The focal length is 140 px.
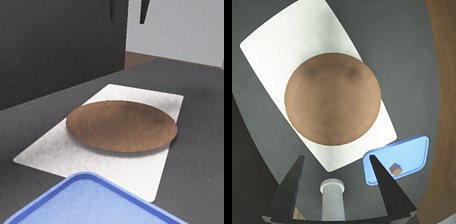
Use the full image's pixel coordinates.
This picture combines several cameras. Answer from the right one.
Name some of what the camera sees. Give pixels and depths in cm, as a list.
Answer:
- tray (398, 154): 47.5 cm
- plate (332, 99): 38.1 cm
- cube (395, 169): 46.1 cm

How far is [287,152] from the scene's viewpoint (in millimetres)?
431

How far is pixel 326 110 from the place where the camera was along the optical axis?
39.1 cm

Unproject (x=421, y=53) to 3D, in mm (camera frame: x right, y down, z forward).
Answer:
(233, -172, 365)

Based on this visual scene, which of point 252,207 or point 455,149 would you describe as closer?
point 252,207

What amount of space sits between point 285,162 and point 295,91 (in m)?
0.251

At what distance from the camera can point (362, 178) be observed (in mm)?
502

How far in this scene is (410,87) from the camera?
398 mm

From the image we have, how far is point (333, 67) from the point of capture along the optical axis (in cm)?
34.7

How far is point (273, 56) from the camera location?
1.073ft

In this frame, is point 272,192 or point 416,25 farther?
point 272,192

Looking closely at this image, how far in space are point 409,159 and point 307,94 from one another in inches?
16.72

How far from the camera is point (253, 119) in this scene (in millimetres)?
380

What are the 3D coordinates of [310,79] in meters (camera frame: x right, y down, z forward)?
(-0.084, -0.082, 0.354)

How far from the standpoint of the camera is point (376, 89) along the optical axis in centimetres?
37.5

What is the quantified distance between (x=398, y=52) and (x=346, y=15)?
0.555 ft

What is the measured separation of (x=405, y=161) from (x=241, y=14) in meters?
0.727
